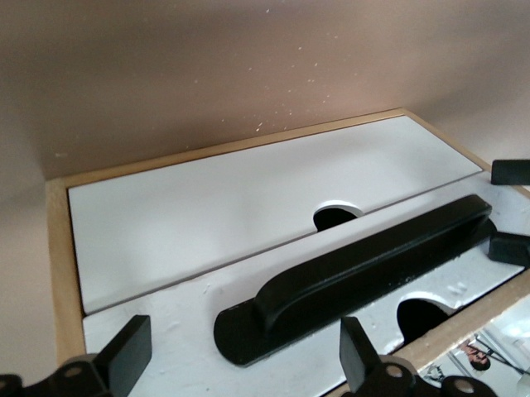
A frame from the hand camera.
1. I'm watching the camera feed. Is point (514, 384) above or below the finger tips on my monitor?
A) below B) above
A
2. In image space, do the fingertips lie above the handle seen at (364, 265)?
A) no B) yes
A
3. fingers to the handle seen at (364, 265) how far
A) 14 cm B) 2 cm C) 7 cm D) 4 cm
C
